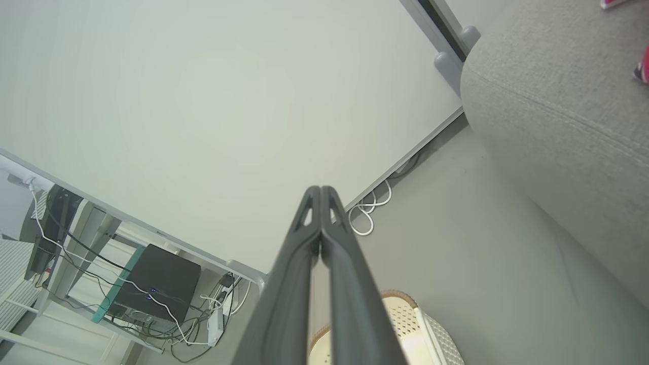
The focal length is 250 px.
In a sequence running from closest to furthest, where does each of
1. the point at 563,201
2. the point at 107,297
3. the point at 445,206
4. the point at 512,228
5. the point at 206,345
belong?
1. the point at 563,201
2. the point at 512,228
3. the point at 445,206
4. the point at 206,345
5. the point at 107,297

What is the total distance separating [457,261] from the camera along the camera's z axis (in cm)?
54.2

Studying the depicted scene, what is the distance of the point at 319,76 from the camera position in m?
0.61

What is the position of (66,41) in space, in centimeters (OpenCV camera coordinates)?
(-57.0, -31.0, 51.6)

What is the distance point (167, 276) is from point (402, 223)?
1.99m

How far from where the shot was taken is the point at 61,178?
2.293 ft

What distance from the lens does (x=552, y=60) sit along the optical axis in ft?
0.72

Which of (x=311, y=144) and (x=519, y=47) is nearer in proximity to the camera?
(x=519, y=47)

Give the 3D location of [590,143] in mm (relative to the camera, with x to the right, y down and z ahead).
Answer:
(205, -29, 179)

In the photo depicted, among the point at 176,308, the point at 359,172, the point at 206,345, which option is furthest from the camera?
the point at 176,308

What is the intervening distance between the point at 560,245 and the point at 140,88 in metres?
0.94

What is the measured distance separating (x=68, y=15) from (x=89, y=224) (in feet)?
2.81

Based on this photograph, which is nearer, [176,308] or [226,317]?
[226,317]

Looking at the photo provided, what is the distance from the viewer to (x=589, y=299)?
1.151 ft

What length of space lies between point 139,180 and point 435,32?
90.2 cm

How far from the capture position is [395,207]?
0.78m

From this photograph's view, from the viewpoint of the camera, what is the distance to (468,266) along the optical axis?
0.52 meters

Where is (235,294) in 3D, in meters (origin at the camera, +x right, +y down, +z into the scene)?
(-0.470, 0.616, 1.327)

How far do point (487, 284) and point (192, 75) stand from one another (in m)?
0.78

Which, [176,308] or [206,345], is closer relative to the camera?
[206,345]

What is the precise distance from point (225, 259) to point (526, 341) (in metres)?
0.90

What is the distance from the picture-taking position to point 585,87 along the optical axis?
18.5cm

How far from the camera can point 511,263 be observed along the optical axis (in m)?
0.46
